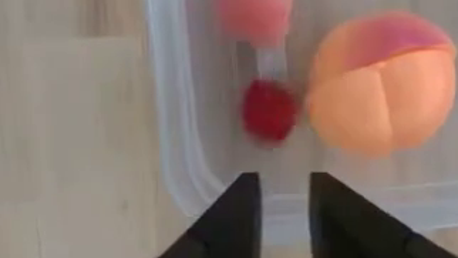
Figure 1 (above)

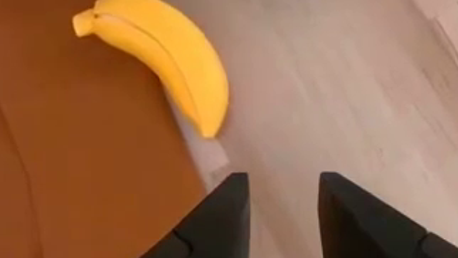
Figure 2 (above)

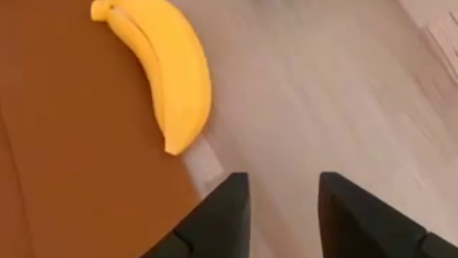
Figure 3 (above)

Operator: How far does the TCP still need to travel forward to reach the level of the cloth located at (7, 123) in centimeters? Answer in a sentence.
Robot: Counting only the direction the gripper points, the cloth located at (7, 123) is ahead of the jaw tips by 14.7 cm.
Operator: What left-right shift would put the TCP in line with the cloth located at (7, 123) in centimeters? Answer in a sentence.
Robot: The side offset from the fingertips to the cloth located at (7, 123) works out to 14.9 cm to the left.
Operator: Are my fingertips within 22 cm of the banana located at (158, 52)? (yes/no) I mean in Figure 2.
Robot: Yes
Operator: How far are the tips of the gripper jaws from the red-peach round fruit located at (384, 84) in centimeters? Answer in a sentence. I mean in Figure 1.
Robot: Measured from the fingertips, the red-peach round fruit located at (384, 84) is 6.3 cm away.
